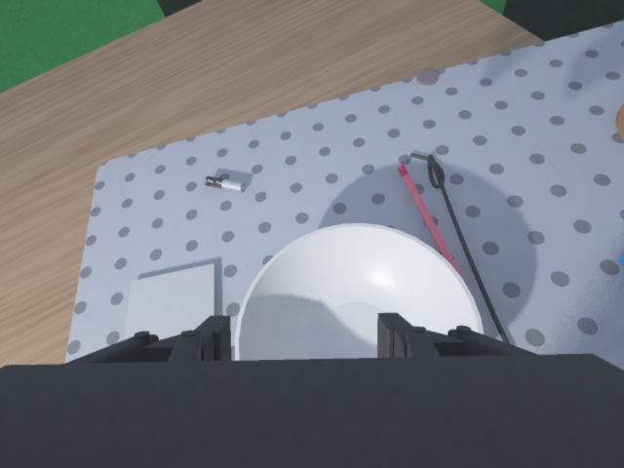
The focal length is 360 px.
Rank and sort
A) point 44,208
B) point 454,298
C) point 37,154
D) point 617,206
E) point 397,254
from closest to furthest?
point 454,298, point 397,254, point 617,206, point 44,208, point 37,154

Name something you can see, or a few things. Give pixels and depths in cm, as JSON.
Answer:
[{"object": "coin", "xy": [427, 77], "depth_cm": 40.3}, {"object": "pen", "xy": [427, 217], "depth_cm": 31.3}, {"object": "tile", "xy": [172, 301], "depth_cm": 31.9}, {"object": "battery", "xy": [225, 183], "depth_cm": 36.9}, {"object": "bowl", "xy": [347, 293], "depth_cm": 29.4}]

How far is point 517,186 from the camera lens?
320 mm

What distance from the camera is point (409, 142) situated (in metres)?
0.365

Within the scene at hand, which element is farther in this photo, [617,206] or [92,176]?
[92,176]

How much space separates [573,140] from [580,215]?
0.082m

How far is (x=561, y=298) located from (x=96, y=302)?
1.308 feet

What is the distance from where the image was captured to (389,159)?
1.179 ft

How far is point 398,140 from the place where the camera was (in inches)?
14.52

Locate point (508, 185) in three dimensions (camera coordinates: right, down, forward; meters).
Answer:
(0.177, -0.043, 0.322)

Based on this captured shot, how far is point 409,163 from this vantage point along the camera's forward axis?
0.353 m

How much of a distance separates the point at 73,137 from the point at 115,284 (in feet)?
0.805

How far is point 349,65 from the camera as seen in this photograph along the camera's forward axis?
1.443ft

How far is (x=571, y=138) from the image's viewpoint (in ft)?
1.094

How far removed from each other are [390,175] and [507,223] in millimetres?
111

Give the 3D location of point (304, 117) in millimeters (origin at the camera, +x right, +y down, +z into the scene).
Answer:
(-8, -133, 410)

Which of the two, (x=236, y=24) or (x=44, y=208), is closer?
(x=44, y=208)

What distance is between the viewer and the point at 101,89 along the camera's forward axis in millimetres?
510
